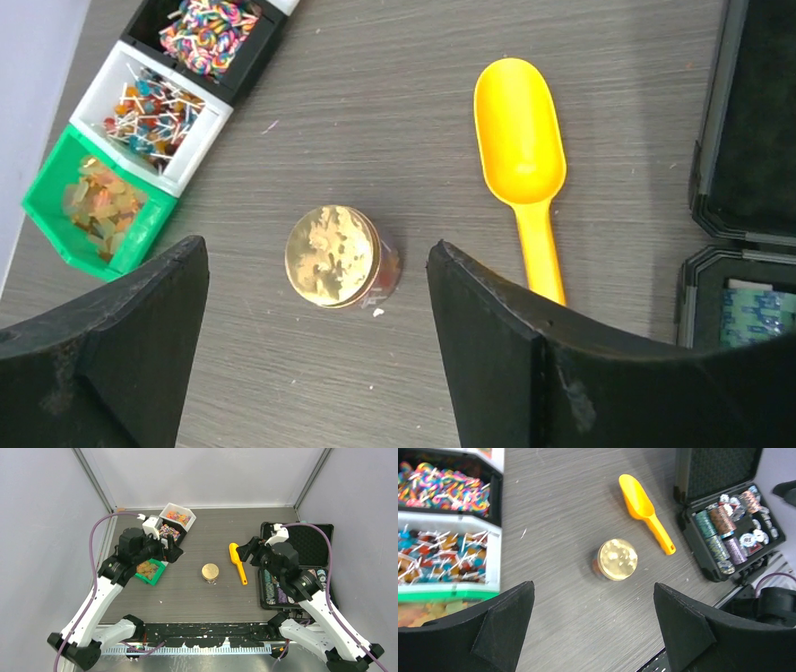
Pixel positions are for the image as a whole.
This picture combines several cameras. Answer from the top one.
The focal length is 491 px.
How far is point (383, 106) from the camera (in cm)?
49.2
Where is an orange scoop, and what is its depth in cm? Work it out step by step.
Location: (523, 157)
Endpoints: (490, 189), (565, 175)
Size in the image = sqrt((565 - 490)**2 + (189 - 175)**2) = 76 px
Actual size ~ 5.4 cm
Distance = focal length * actual size / size in the image = 491 * 5.4 / 76 = 34.9 cm
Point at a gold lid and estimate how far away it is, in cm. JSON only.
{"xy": [334, 256], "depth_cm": 39.5}
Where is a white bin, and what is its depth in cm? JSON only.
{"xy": [153, 117], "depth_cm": 61.2}
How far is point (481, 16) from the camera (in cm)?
46.9
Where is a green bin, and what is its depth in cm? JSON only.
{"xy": [101, 204], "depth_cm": 62.2}
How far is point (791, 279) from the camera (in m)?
0.271
